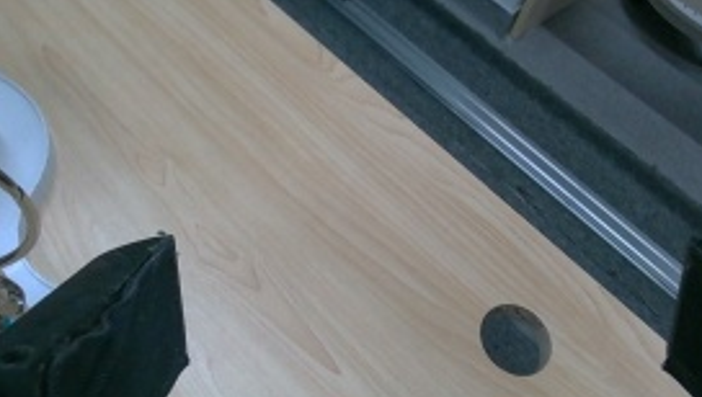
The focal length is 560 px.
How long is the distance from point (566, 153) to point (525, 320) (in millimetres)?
1095

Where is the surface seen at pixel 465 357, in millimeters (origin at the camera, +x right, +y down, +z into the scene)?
(72, 100, 346)

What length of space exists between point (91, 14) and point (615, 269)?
110.9cm

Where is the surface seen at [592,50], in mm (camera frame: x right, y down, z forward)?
(710, -435, 1631)

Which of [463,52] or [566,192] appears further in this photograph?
[463,52]

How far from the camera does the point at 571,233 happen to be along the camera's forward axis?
1.225 metres

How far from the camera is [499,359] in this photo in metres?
0.350

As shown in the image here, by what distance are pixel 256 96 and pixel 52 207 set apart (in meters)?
0.163

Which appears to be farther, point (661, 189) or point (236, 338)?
point (661, 189)

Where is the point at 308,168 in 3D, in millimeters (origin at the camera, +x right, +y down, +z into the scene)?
(-30, -21, 408)

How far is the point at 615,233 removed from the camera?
1243 millimetres

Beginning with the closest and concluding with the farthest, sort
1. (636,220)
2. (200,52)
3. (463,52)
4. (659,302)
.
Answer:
1. (200,52)
2. (659,302)
3. (636,220)
4. (463,52)

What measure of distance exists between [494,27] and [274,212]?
1.377m

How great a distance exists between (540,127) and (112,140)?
1.207m

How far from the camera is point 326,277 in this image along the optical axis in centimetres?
36.1

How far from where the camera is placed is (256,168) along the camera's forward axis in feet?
1.312

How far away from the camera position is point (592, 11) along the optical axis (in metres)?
1.747

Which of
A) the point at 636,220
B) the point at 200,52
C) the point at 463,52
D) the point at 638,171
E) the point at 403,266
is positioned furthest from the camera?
the point at 463,52

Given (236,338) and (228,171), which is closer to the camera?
(236,338)

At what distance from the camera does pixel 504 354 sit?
0.353 m

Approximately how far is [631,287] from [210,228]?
107.1 cm

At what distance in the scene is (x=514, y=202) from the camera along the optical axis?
4.085ft

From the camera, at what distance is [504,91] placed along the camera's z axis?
4.771ft
